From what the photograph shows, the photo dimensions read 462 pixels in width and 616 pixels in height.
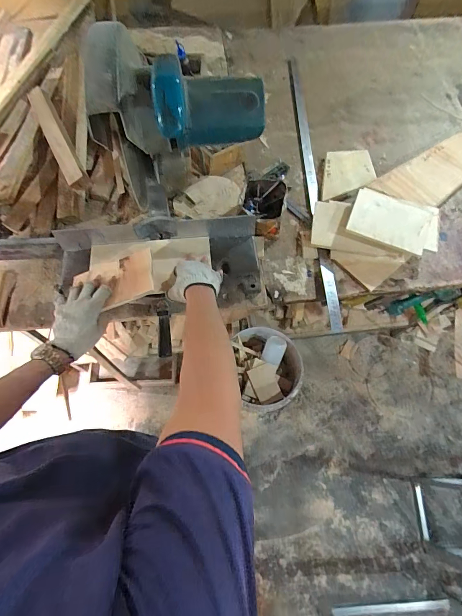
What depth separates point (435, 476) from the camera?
48.60 inches

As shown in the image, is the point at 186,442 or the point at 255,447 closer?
the point at 186,442

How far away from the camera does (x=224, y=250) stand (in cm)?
76.9

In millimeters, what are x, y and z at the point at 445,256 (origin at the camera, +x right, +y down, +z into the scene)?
(526, -126, 817)

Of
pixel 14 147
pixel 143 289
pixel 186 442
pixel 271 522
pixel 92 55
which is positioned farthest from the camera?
pixel 271 522

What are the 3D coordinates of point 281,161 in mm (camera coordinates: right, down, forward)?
(142, -414, 944)

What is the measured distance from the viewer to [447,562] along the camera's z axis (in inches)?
44.71

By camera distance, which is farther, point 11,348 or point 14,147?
point 11,348

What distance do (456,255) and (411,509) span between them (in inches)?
37.44

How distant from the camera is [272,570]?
1143mm

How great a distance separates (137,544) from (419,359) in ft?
4.994

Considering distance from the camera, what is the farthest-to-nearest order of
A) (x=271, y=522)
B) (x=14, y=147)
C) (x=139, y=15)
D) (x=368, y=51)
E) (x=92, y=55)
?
(x=139, y=15)
(x=271, y=522)
(x=368, y=51)
(x=14, y=147)
(x=92, y=55)

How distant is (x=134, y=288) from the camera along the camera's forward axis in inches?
25.19

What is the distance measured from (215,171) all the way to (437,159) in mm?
591

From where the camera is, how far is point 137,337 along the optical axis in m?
1.300

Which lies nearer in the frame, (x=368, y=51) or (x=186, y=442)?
(x=186, y=442)

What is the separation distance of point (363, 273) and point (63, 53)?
1.137 m

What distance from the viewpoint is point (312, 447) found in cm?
131.9

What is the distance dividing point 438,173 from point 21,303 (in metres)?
1.080

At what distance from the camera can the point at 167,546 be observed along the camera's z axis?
0.574 ft

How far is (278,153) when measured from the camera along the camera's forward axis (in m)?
0.972

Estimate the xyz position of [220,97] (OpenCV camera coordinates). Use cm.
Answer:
(-1.6, -33.5, 53.0)

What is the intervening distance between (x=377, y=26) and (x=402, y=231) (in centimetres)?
79.5
